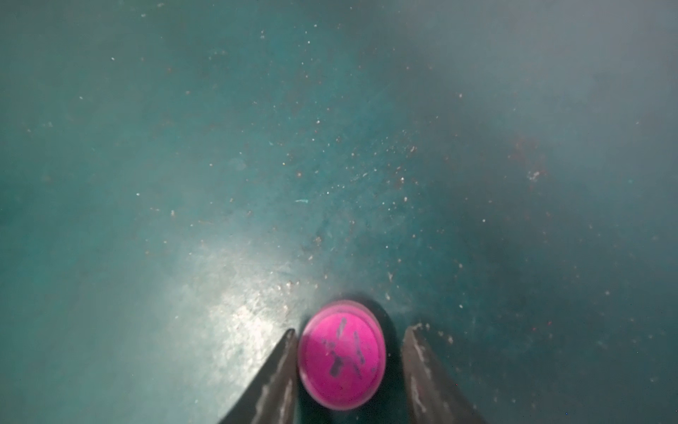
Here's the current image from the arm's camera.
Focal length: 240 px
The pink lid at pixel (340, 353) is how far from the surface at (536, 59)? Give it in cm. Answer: 17.2 cm
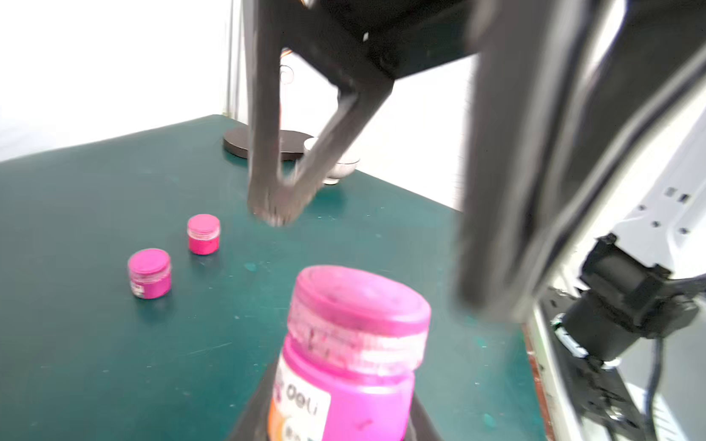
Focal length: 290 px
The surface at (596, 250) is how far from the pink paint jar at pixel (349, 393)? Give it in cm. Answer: 40.9 cm
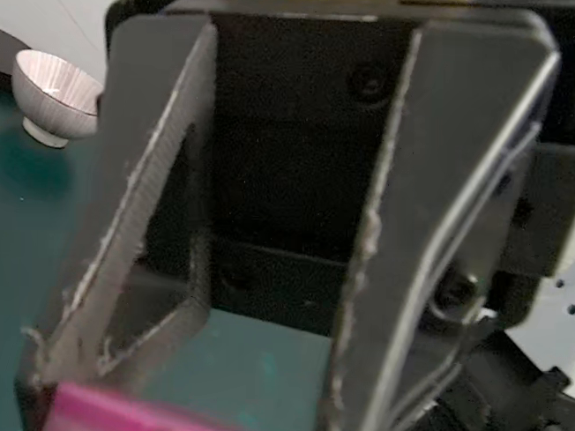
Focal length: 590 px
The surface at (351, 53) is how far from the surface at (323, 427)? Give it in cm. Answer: 6.8 cm
